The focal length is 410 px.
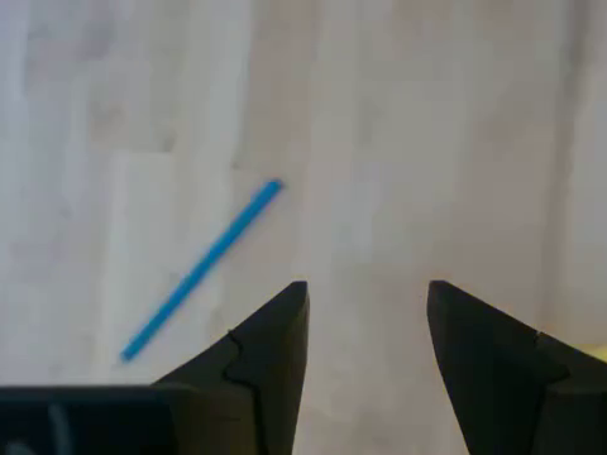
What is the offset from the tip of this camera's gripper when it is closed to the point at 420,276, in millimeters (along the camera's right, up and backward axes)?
(49, -8, -124)

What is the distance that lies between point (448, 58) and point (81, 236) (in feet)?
0.91

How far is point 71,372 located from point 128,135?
175mm

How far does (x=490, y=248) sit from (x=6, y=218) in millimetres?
351

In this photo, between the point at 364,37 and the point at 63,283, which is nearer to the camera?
the point at 364,37

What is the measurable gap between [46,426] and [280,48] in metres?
0.27

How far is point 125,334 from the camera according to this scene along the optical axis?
293 millimetres

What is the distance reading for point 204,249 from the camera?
0.28 meters

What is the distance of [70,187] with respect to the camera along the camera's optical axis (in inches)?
12.36

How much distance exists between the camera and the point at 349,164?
24.8 centimetres

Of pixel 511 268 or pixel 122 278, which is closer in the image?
pixel 511 268

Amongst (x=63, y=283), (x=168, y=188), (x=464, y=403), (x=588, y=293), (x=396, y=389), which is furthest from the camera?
(x=63, y=283)

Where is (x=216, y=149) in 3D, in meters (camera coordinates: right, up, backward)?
(-0.057, 0.052, -0.277)

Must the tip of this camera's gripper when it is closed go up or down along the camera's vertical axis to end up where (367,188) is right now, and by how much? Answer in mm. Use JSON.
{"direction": "up", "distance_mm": 43}

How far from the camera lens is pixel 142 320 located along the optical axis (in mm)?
289

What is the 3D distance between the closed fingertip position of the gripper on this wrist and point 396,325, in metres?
0.14

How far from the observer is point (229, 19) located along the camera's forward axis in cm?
27.9

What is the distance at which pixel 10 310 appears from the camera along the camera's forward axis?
1.069 ft

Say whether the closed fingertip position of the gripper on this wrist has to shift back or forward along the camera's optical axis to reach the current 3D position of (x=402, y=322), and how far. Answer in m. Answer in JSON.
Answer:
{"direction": "forward", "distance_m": 0.126}

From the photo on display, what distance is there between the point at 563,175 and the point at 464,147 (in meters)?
0.05

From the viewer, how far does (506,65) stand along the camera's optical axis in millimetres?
223

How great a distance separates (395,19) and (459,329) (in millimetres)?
220

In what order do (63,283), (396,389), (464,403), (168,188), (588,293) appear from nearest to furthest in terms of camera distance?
(464,403) → (588,293) → (396,389) → (168,188) → (63,283)

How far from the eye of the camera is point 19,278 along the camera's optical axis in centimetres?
32.5

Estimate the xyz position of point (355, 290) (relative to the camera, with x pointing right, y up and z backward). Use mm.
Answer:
(32, -37, -244)

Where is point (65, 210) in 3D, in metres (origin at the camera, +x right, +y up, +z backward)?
(-0.175, 0.013, -0.314)
